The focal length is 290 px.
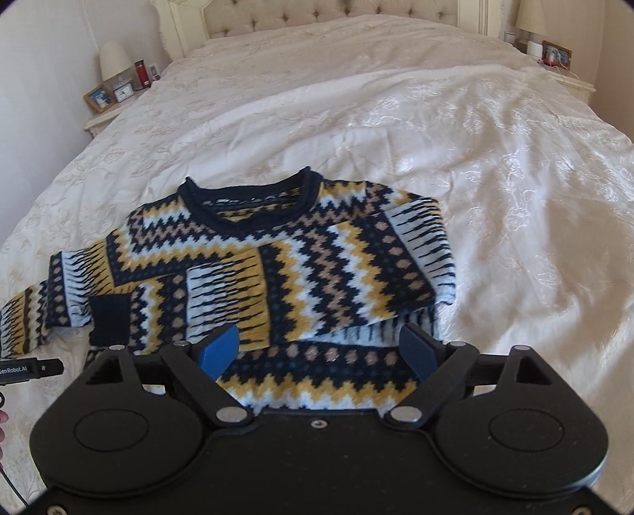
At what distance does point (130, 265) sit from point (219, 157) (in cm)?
22.8

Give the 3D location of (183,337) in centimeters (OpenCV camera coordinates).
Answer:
(-13.2, 7.4, 25.6)

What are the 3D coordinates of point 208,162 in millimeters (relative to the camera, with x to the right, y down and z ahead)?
(-183, -160, 438)

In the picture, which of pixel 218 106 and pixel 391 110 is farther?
pixel 218 106

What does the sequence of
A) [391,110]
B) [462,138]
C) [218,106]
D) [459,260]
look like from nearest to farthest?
[459,260] < [462,138] < [391,110] < [218,106]

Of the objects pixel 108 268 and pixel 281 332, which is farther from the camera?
pixel 108 268

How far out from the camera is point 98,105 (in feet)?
3.84

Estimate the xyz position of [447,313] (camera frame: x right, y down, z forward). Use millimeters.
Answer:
(116, 49, 250)

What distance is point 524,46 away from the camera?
1.02 meters

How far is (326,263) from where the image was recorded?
29.1 centimetres

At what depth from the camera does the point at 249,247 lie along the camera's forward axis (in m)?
0.32

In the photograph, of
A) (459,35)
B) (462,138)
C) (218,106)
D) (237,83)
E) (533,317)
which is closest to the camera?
(533,317)

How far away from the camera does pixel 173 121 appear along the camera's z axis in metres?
0.63

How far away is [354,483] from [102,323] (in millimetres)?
348

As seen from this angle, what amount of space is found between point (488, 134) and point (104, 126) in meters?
1.79

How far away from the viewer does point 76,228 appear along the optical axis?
401 mm

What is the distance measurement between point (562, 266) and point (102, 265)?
56.4cm

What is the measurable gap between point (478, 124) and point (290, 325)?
0.50 metres

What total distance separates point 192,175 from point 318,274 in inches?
11.22

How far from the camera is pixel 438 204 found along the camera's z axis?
30.8 centimetres

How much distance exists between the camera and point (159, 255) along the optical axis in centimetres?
32.4

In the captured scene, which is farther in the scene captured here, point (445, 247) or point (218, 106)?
point (218, 106)

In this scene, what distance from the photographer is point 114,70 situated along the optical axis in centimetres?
111.5
